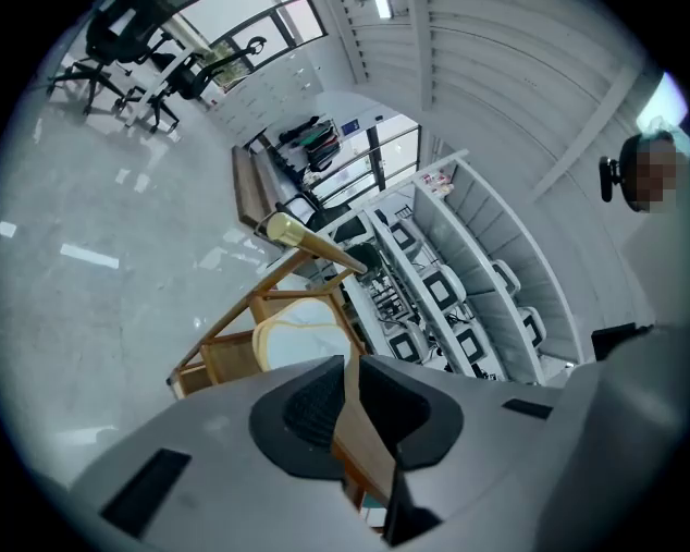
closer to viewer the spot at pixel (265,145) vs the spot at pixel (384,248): The spot at pixel (384,248).
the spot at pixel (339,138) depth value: 11 feet.
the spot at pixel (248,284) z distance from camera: 4 feet.
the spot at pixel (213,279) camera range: 3 feet.
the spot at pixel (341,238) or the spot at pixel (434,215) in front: The spot at pixel (434,215).
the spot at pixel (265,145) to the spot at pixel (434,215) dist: 12 feet.
